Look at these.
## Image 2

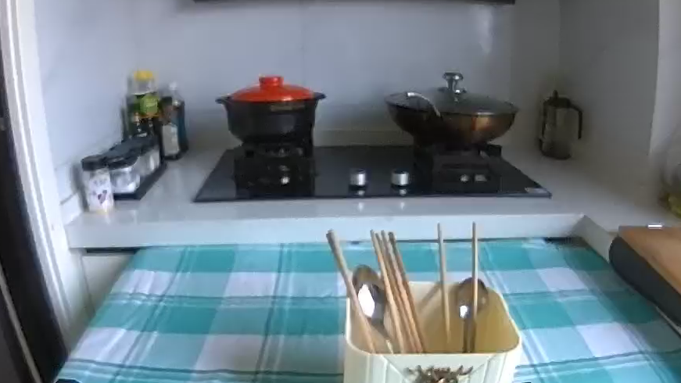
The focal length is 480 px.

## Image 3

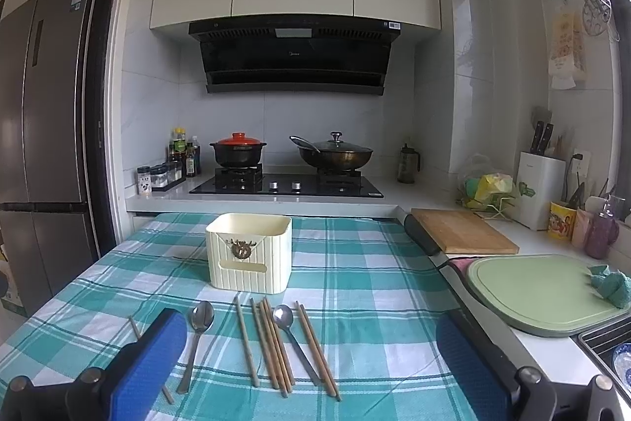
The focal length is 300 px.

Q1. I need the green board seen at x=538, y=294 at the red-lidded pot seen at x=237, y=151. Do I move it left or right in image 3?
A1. left

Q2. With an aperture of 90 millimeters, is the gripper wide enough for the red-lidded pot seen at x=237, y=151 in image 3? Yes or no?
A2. no

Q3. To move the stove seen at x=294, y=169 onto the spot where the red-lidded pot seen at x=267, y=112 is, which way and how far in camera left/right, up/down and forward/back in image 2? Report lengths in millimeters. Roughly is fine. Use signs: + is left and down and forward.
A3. (+59, -118, -56)

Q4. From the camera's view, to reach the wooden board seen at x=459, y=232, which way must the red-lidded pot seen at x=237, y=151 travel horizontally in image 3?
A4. right

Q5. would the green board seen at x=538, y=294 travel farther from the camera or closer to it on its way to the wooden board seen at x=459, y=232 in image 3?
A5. farther

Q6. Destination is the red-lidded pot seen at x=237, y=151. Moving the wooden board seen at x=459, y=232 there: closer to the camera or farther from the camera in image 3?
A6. farther

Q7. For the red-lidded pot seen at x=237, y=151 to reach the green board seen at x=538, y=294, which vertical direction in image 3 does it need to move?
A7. down

